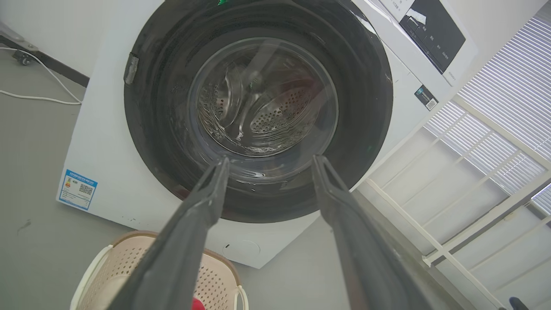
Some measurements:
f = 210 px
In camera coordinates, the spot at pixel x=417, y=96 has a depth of 450 mm.
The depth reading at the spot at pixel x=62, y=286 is 415 mm.
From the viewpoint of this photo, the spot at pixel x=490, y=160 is 1452 mm away.
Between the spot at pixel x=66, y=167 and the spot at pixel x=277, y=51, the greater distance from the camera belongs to the spot at pixel x=66, y=167.
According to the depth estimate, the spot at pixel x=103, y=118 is 409 mm from the camera.
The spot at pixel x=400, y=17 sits 378 mm from the camera.
